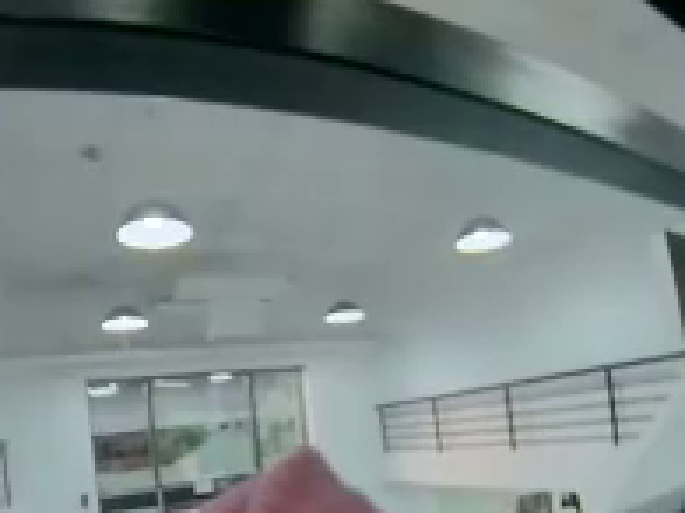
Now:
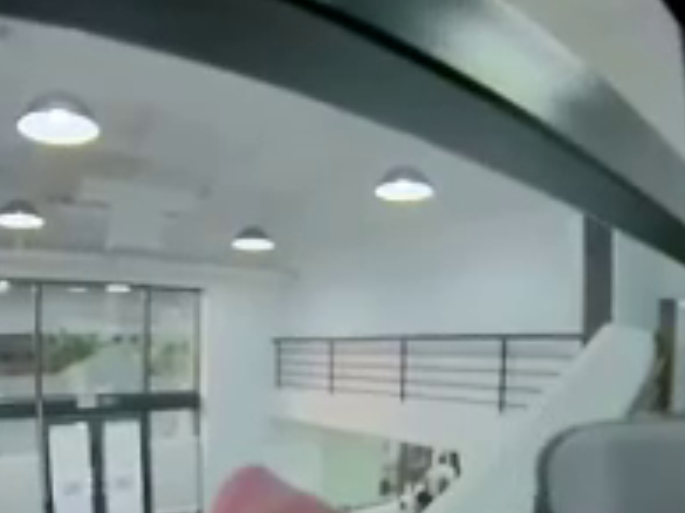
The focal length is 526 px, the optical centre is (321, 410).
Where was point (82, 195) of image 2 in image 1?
[180, 293]
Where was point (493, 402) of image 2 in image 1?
[607, 435]
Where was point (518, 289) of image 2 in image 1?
[613, 319]
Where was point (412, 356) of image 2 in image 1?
[517, 403]
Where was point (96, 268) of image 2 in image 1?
[200, 360]
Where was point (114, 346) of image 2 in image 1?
[222, 432]
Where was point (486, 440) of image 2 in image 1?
[605, 476]
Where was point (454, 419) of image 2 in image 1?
[570, 460]
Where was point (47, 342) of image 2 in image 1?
[160, 436]
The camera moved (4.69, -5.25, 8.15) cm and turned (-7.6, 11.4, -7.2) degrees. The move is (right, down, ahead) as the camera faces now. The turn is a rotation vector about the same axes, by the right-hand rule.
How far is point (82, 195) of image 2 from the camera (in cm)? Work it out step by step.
Same point in image 1: (180, 293)
Lens distortion: too large to triangulate
Estimated depth ≈ 516.2 cm
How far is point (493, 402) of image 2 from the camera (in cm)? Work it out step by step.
Same point in image 1: (607, 435)
Lens distortion: too large to triangulate
Estimated depth ≈ 547.0 cm
